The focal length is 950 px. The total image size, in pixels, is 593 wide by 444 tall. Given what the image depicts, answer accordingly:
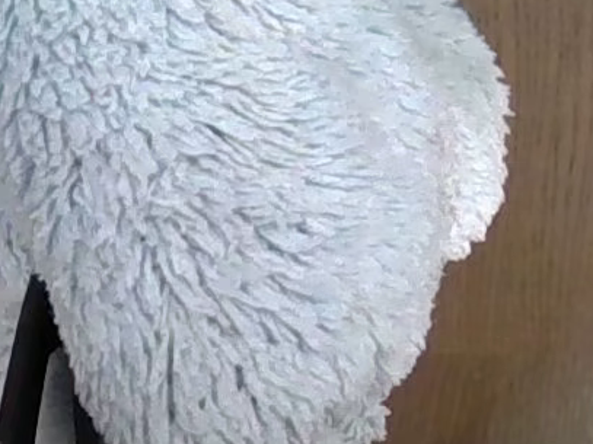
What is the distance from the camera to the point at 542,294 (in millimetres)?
542

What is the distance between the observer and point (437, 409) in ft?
1.809

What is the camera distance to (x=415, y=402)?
1.794 feet

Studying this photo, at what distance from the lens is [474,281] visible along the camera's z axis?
1.739 feet

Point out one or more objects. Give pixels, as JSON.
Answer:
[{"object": "pale terry cloth", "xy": [206, 143]}]
